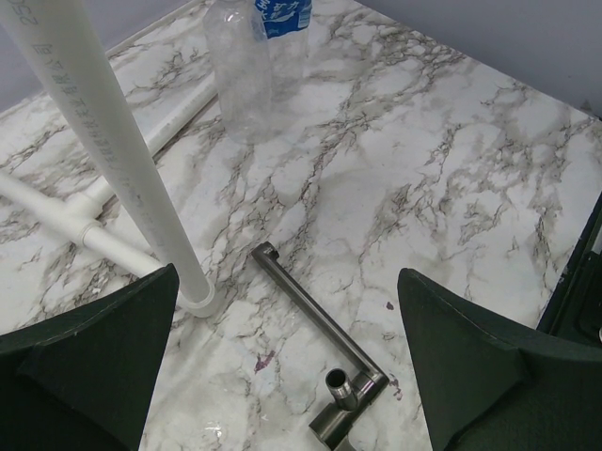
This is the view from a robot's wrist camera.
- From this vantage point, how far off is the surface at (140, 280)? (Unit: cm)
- Its depth is about 12.7 cm.
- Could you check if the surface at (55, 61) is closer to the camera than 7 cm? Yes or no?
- no
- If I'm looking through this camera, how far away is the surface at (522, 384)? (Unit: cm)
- Looks like 6.5 cm.
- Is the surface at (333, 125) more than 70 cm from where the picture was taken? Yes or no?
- no
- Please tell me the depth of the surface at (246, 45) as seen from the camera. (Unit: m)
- Close to 0.381 m.
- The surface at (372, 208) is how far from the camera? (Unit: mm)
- Around 464 mm.
